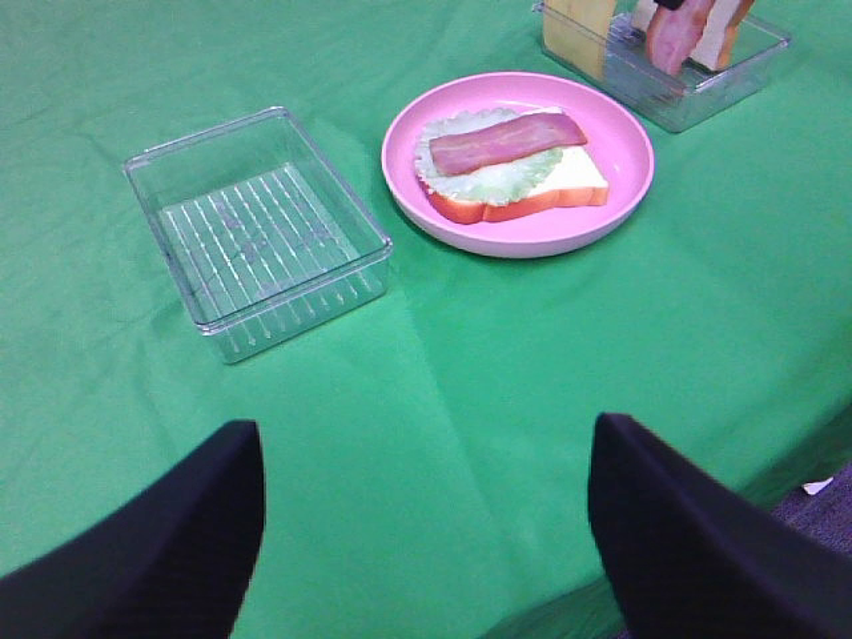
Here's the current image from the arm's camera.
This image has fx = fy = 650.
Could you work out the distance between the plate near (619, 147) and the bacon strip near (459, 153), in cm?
It comes to 13.3 cm.
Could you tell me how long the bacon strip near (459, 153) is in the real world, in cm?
That's around 12.5 cm.
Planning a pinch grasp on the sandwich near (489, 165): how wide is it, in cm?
About 13.5 cm, judging by the image.
